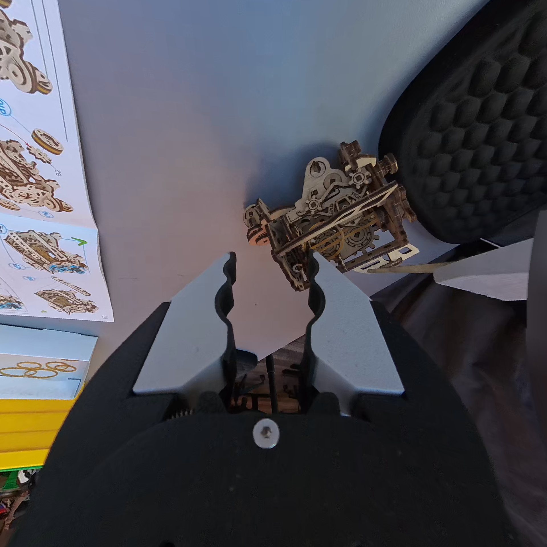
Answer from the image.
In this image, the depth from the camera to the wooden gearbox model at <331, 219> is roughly 12.9 centimetres.
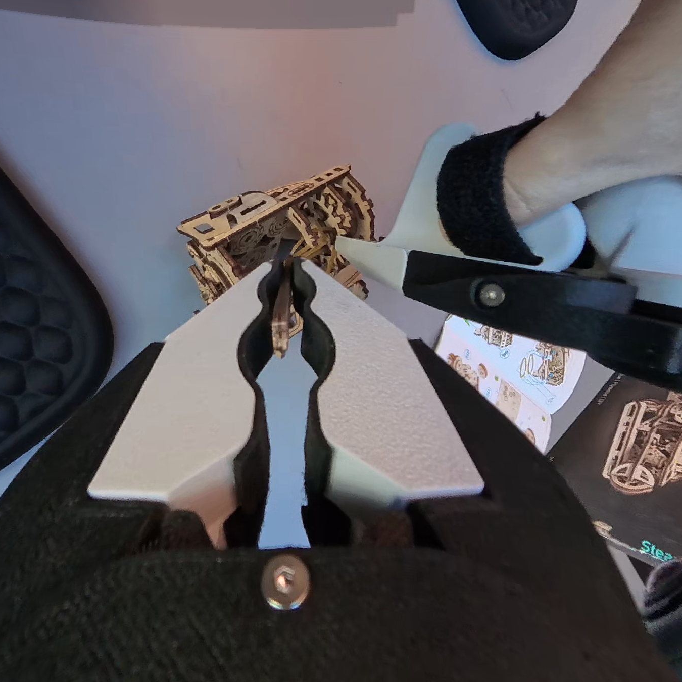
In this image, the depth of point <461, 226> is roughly 12.0 centimetres.
